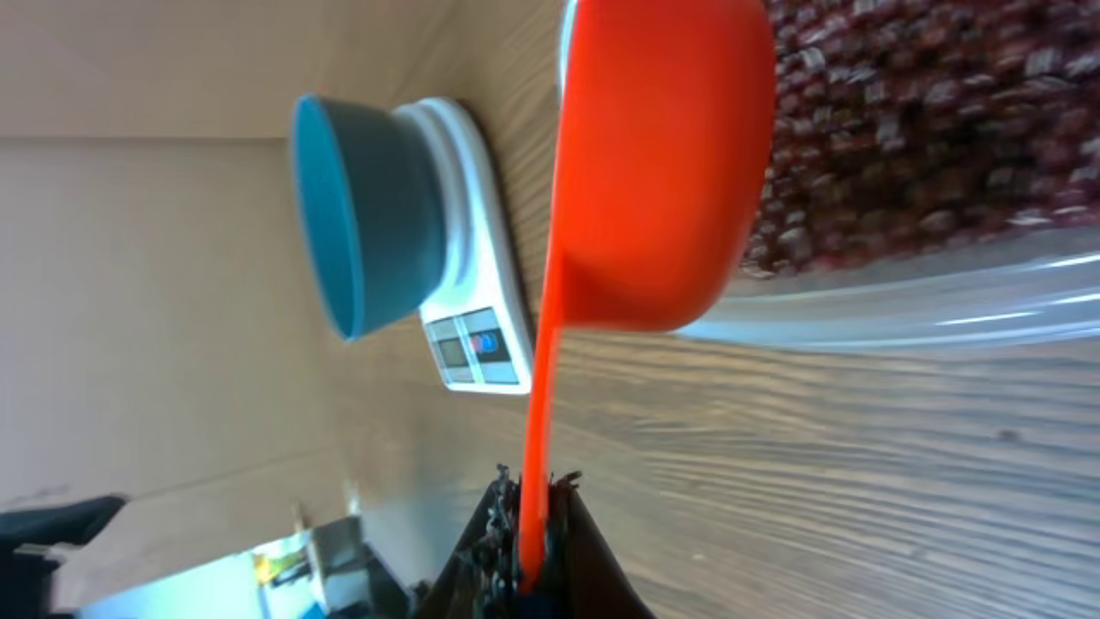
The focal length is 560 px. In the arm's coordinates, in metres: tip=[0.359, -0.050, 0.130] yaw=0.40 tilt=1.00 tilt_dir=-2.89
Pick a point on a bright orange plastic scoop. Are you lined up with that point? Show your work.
Bright orange plastic scoop: pixel (671, 86)
Where the gripper would land if lowered straight down: (932, 350)
Offset right in the picture ≈ -0.001 m
Offset up in the picture ≈ 0.069 m
Picture right, in the arm's axes = (cos(yaw), sin(yaw)) = (cos(0.40), sin(0.40)) = (0.921, 0.389)
Picture up, in the arm's axes = (-sin(yaw), cos(yaw)) = (-0.389, 0.921)
Move = offset right × picture right + offset up × picture up = -0.001 × (0.921, 0.389) + 0.069 × (-0.389, 0.921) = (-0.028, 0.063) m
New position = tip + move = (0.359, -0.050) + (-0.028, 0.063) = (0.331, 0.013) m
Length of the move = √((-0.028)² + 0.063²) = 0.069 m
Lined up (within 0.02 m)? 0.069 ≥ 0.02, so no
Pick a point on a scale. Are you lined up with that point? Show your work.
Scale: pixel (471, 312)
Where the gripper would land if lowered straight down: (932, 350)
Offset right in the picture ≈ -0.278 m
Offset up in the picture ≈ -0.060 m, after correcting for the viewing angle (in raw pixels, the point is above the landing spot)
Picture right, in the arm's axes = (cos(yaw), sin(yaw)) = (cos(0.40), sin(0.40)) = (0.921, 0.389)
Picture up, in the arm's axes = (-sin(yaw), cos(yaw)) = (-0.389, 0.921)
Move = offset right × picture right + offset up × picture up = -0.278 × (0.921, 0.389) + (-0.060) × (-0.389, 0.921) = (-0.233, -0.163) m
New position = tip + move = (0.359, -0.050) + (-0.233, -0.163) = (0.126, -0.213) m
Length of the move = √((-0.233)² + (-0.163)²) = 0.284 m
Lined up (within 0.02 m)? 0.284 ≥ 0.02, so no
